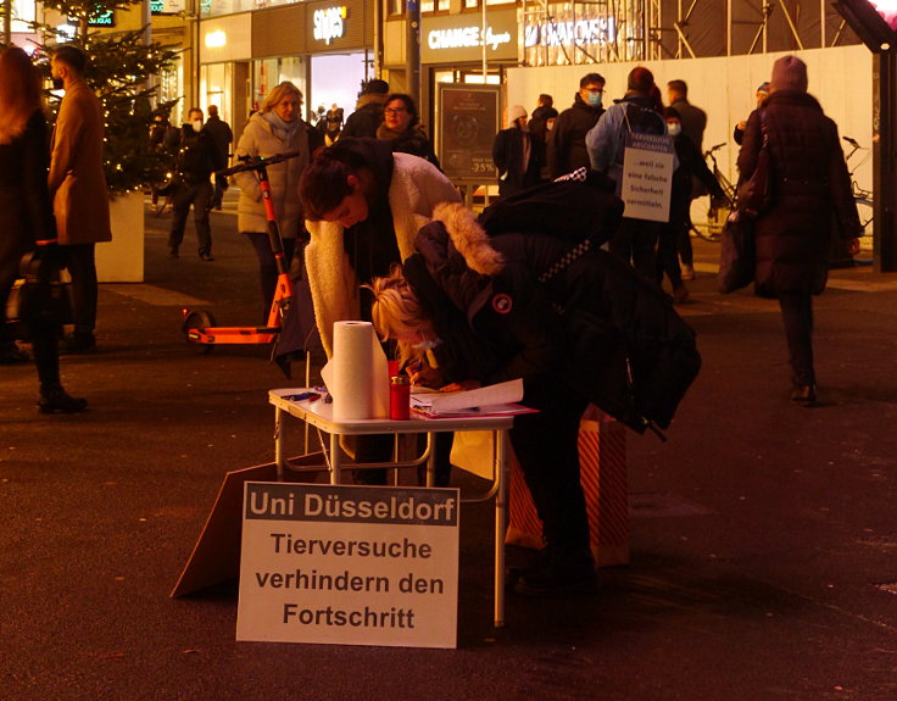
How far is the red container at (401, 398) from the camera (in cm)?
528.9
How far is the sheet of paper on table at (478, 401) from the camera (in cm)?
544.9
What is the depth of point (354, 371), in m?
5.328
